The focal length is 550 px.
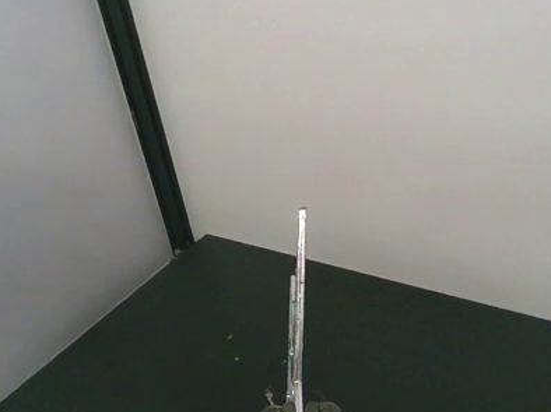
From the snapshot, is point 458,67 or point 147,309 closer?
point 458,67

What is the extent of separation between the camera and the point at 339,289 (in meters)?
0.722

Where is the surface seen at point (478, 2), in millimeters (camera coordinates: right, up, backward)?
(183, 183, -501)

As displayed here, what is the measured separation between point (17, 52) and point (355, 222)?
1.516ft

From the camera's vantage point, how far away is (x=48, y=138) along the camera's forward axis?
71.6 centimetres

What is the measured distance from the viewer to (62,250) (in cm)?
75.7

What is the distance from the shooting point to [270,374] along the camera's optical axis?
1.998 feet

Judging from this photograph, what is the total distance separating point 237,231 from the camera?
86.0 centimetres

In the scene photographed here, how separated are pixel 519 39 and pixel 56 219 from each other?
59.5cm

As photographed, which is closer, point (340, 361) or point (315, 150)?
point (340, 361)

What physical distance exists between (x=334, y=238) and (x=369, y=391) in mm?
236

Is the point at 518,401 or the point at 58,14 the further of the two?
the point at 58,14

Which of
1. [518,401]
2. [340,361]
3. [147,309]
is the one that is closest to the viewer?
[518,401]

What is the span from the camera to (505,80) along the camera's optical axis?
0.519m

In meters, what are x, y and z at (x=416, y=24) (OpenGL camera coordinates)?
(0.137, 0.177, -0.543)

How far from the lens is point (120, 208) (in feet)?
2.729

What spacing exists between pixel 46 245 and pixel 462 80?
55.5 cm

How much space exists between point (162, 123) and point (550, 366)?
23.97 inches

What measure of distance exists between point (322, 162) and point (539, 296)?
11.80 inches

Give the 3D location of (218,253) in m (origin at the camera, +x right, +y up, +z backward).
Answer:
(-0.087, -0.074, -0.845)

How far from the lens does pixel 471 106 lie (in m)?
0.551

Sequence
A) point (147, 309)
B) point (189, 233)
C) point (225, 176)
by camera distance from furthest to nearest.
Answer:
point (189, 233) → point (225, 176) → point (147, 309)

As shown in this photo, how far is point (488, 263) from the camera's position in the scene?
62.7 centimetres
